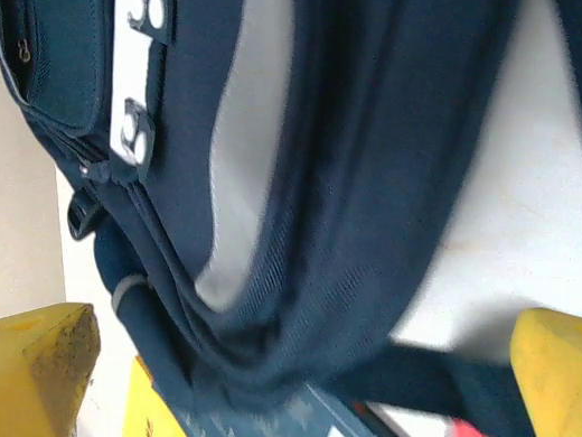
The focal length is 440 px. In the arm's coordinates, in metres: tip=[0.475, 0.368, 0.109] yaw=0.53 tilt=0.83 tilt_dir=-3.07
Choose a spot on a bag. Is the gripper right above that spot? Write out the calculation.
Bag: at (368, 123)
Where the gripper would land: (476, 240)
Gap right in the image ≈ 0.006 m (as if seen from straight overhead; perspective puts the point's pixel left of the landing spot)
Gap up in the image ≈ 0.043 m
Image right, in the arm's axes = (cos(yaw), sin(yaw)) = (cos(0.53), sin(0.53)) = (0.863, 0.506)
Image up, in the arm's axes = (-sin(yaw), cos(yaw)) = (-0.506, 0.863)
Move = gap right * image right + gap up * image up = 0.006 * (0.863, 0.506) + 0.043 * (-0.506, 0.863) = (-0.017, 0.040) m
New position = tip + move = (0.475, 0.368) + (-0.017, 0.040) = (0.458, 0.408) m
Distance to move = sqrt((-0.017)^2 + 0.040^2) = 0.043 m
Lined up (within 0.02 m)? 0.043 >= 0.02, so no
